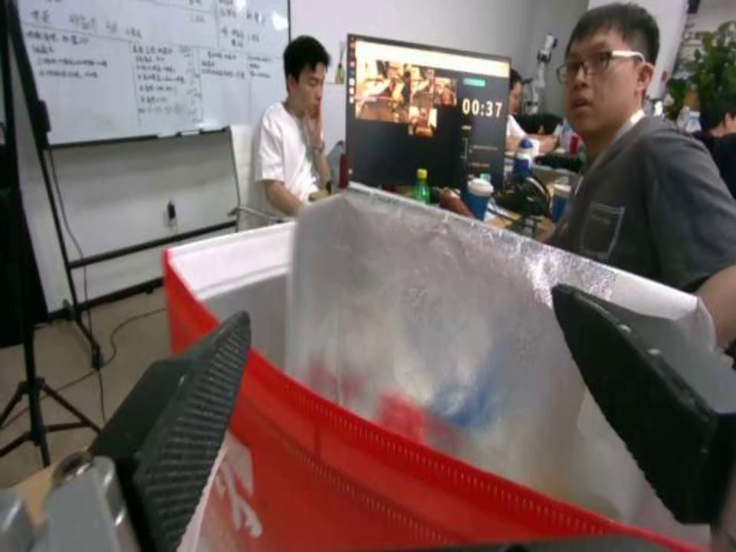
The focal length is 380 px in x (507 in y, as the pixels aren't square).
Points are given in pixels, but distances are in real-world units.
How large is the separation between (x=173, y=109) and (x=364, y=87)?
1.445 m

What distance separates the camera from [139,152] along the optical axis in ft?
7.366

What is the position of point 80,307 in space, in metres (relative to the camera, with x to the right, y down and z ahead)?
(-1.710, 0.122, 2.198)

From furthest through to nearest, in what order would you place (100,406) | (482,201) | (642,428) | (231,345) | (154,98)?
(154,98), (100,406), (482,201), (231,345), (642,428)

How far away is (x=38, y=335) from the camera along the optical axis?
2.046m

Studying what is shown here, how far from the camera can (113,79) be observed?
1.910 metres

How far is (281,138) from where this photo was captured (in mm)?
1769

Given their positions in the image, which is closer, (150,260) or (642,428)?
(642,428)

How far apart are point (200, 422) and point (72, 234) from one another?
8.533 ft

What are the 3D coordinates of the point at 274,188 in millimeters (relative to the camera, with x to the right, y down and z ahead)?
(-428, -315, 1730)

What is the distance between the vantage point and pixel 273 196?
1736 mm

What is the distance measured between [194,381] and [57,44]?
2314 millimetres

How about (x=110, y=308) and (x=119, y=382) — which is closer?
(x=119, y=382)

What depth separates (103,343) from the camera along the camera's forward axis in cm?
202.1

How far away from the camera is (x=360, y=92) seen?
4.165ft

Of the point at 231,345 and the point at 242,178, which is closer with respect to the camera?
the point at 231,345

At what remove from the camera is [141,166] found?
2272 millimetres

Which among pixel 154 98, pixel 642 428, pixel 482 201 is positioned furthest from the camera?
pixel 154 98

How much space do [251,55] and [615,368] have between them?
2.702 metres

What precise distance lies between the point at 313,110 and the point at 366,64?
2.199 ft

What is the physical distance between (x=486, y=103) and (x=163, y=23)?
1768 millimetres

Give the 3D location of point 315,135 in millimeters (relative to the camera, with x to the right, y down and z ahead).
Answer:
(-266, -559, 1924)

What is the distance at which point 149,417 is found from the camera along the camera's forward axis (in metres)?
0.076
